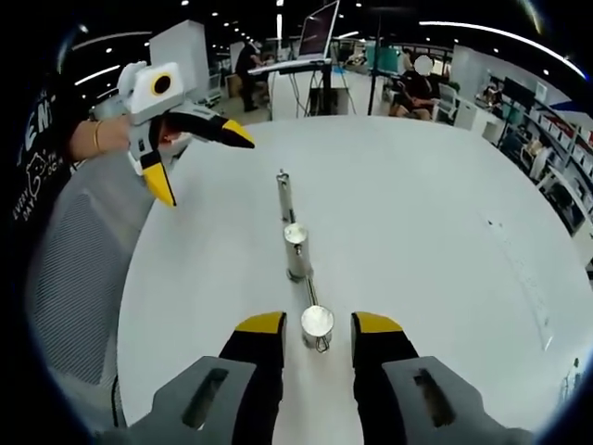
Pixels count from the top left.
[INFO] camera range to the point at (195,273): 19.4 centimetres
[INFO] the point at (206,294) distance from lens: 17.8 centimetres
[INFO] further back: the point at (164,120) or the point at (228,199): The point at (228,199)
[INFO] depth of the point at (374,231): 23.0 centimetres
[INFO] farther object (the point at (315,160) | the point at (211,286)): The point at (315,160)
